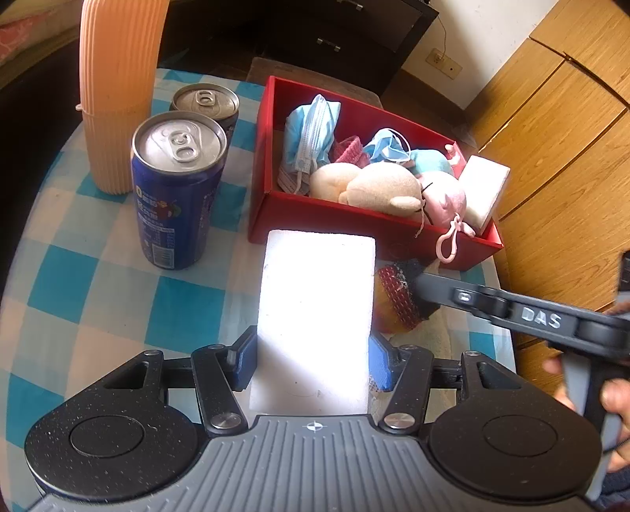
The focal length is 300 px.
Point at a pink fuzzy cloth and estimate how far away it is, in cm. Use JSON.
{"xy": [349, 151], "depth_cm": 28.3}
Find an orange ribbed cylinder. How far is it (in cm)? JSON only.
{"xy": [128, 49], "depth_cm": 11.0}
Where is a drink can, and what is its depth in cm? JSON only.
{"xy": [213, 100], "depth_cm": 18.6}
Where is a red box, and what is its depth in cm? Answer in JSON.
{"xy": [274, 208], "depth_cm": 21.0}
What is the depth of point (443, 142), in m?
0.367
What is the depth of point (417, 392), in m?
0.071
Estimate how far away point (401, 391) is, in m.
0.072
